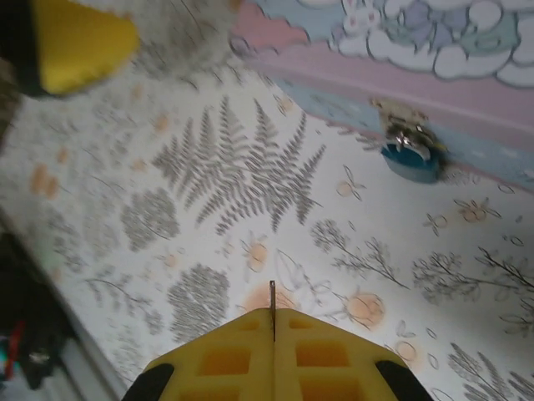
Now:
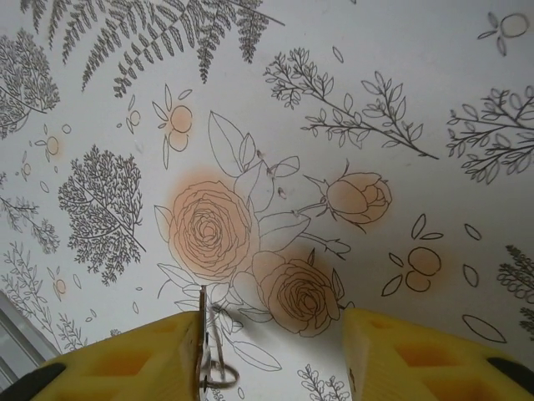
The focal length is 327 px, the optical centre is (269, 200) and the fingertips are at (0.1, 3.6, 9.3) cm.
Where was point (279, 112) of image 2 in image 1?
[318, 254]
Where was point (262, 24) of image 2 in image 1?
[310, 204]
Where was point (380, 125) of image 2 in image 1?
[376, 267]
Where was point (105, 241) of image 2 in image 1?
[198, 327]
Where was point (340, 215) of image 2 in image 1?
[355, 319]
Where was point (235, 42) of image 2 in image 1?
[294, 212]
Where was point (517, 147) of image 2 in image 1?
[450, 285]
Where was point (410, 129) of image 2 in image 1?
[393, 271]
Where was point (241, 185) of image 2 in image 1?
[295, 296]
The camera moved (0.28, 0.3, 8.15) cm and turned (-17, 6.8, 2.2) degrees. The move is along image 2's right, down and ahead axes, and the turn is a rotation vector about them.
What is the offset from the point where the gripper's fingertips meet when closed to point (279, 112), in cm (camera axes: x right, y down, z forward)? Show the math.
Same point in image 1: (318, 254)
Lens distortion: small
Corrected for the turn = (318, 254) rotated by (17, -6.8, -2.2) degrees = (279, 155)
Shift in y = 155 - 112 = 43 px
Pixels from centre = 155 - 200 = -45 px
Depth = (focal length × move down - pixels from centre × move ahead) / shift = (327 × 0.3 - (-45) × 8.15) / 43 = (98.1 - (-366.75)) / 43 = 464.85 / 43 = 10.8 cm
Right of the camera = (x - centre x) × depth / focal length = (279 - 269) × 10.8 / 327 = 0.3 cm
Down from the camera = (y - centre y) × depth / focal length = (112 - 200) × 10.8 / 327 = -2.9 cm
Offset = (right, down, depth) - fingertips = (0.3, -2.9, 10.8) - (0.1, 3.6, 9.3) = (0.2, -6.5, 1.5) cm
Would closing now pinch that exact spot? no
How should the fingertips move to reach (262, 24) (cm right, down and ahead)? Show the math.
Same point in image 1: (310, 204)
Lens distortion: small
Corrected for the turn = (310, 204) rotated by (17, -6.8, -2.2) degrees = (270, 104)
Shift in y = 104 - 24 = 80 px
Pixels from centre = 104 - 200 = -96 px
Depth = (focal length × move down - pixels from centre × move ahead) / shift = (327 × 0.3 - (-96) × 8.15) / 80 = (98.1 - (-782.4)) / 80 = 880.5 / 80 = 11.0 cm
Right of the camera = (x - centre x) × depth / focal length = (262 - 269) × 11.0 / 327 = -0.2 cm
Down from the camera = (y - centre y) × depth / focal length = (24 - 200) × 11.0 / 327 = -5.9 cm
Offset = (right, down, depth) - fingertips = (-0.2, -5.9, 11.0) - (0.1, 3.6, 9.3) = (-0.3, -9.5, 1.7) cm
Would closing now pinch that exact spot? no
